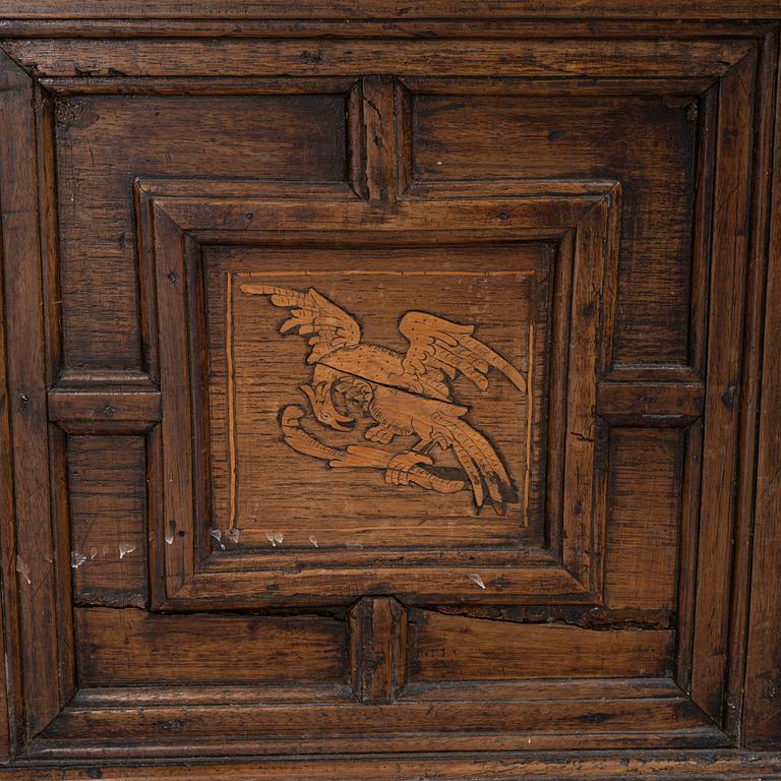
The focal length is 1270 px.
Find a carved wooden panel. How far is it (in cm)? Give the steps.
Position in the image: (383, 395)
Endpoints: (164, 419), (595, 370)
Apparent size = sqrt((595 - 164)^2 + (419 - 370)^2) = 434 px
Real size: about 21.0 cm
Depth = focal length * real size / apparent size = 1270 * 21.0 / 434 = 61.5 cm
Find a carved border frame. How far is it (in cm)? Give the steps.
Position in the image: (372, 223)
Endpoints: (161, 426), (600, 357)
Apparent size = sqrt((600 - 161)^2 + (426 - 357)^2) = 444 px
Real size: about 21.2 cm
Depth = focal length * real size / apparent size = 1270 * 21.2 / 444 = 60.6 cm
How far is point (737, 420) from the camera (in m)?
0.614
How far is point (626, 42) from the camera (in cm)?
59.2
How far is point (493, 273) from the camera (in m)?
0.609
